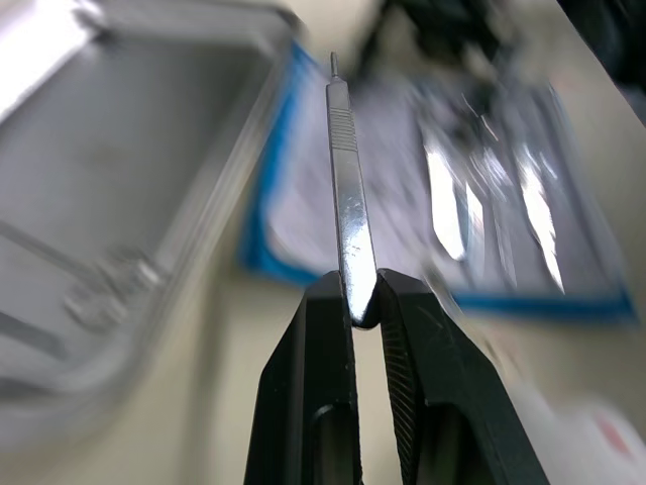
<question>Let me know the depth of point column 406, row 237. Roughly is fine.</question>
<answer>197 millimetres.</answer>
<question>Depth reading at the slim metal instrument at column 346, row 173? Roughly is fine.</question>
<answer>116 millimetres.</answer>
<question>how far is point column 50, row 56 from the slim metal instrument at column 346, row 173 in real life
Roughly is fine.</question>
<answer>299 millimetres.</answer>
